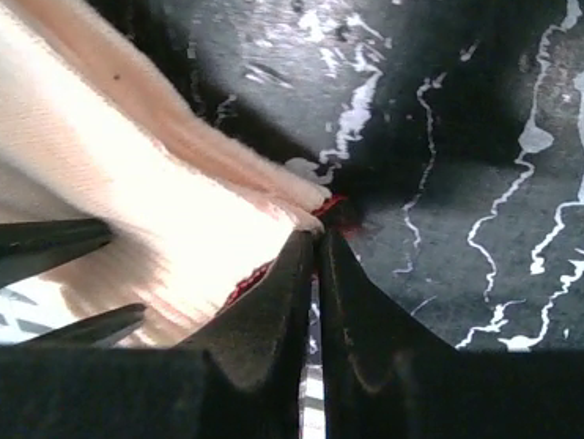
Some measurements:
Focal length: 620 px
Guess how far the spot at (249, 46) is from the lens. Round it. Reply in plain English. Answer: The range from the camera to the spot at (249, 46) is 14 cm.
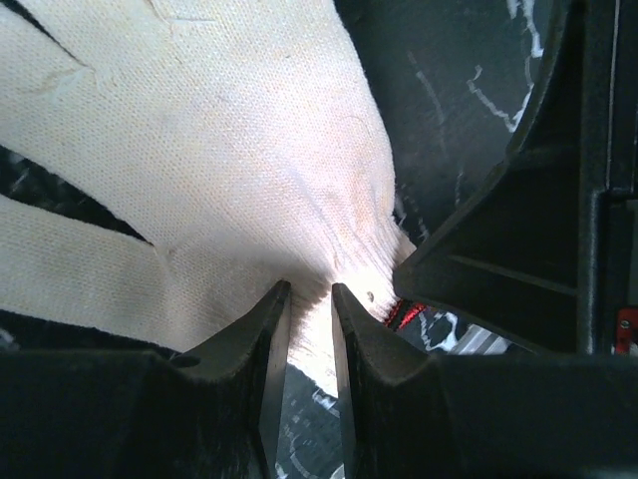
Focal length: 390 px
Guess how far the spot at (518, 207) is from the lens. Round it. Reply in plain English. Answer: The range from the camera to the spot at (518, 207) is 12 cm.
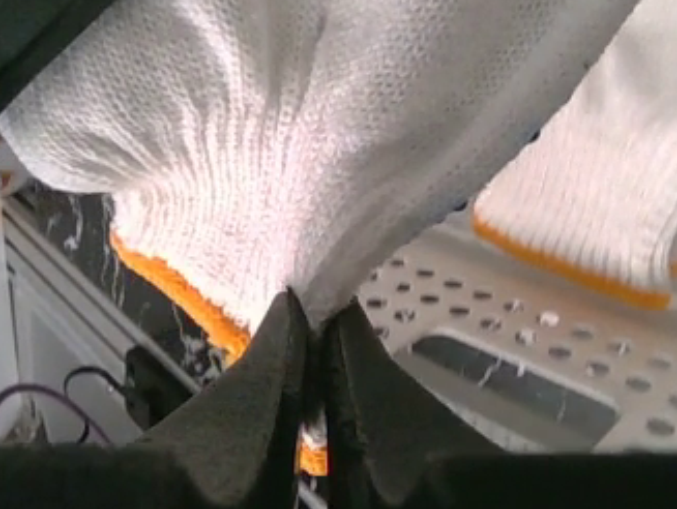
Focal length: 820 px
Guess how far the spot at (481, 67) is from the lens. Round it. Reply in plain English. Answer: The range from the camera to the spot at (481, 67) is 11 cm.
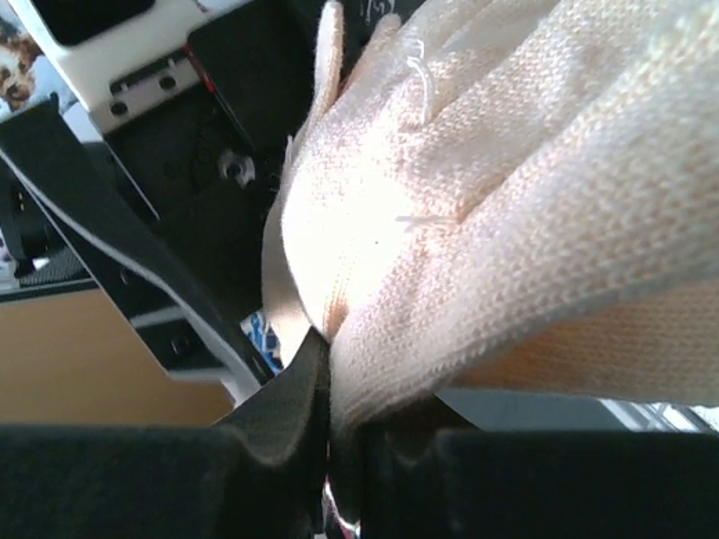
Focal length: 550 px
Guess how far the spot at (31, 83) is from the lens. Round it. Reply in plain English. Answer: The range from the camera to the spot at (31, 83) is 63 cm.
